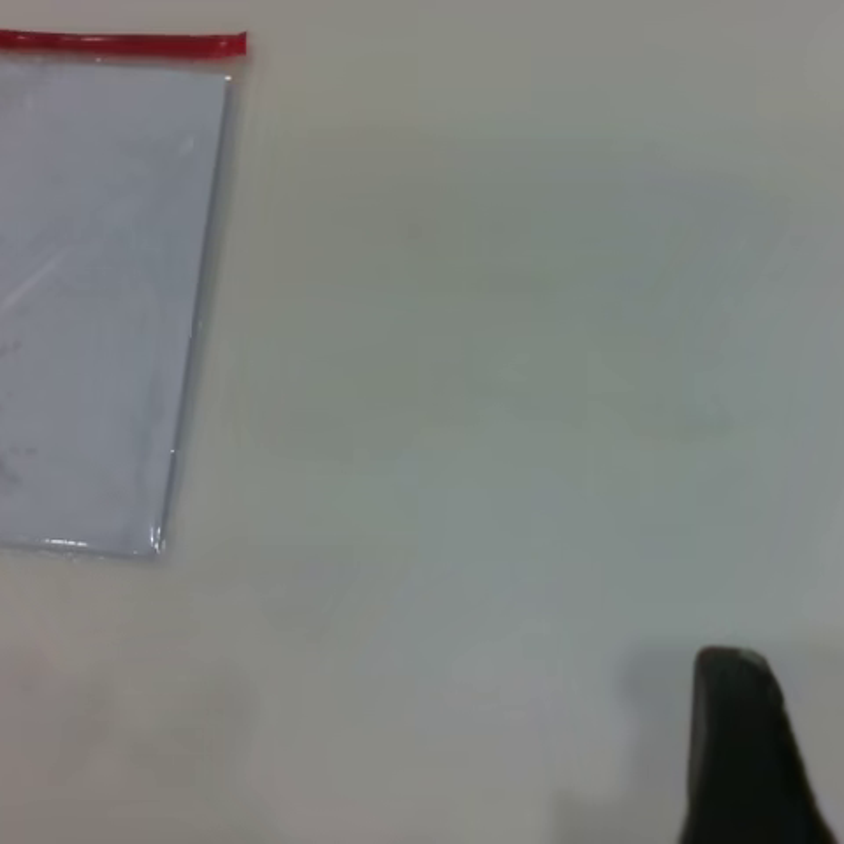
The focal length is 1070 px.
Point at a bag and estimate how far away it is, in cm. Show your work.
Pixel: (71, 299)
Endpoints: (96, 552), (106, 35)
Span in the image = sqrt((106 - 96)^2 + (552 - 35)^2) = 517 px
True span ≈ 23.8 cm
Distance = focal length * true span / span in the image = 1070 * 23.8 / 517 = 49.3 cm
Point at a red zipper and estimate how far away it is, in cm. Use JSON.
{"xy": [106, 41], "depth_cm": 49.4}
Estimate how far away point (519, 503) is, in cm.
44.1
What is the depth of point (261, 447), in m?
0.45
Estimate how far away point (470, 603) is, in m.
0.43
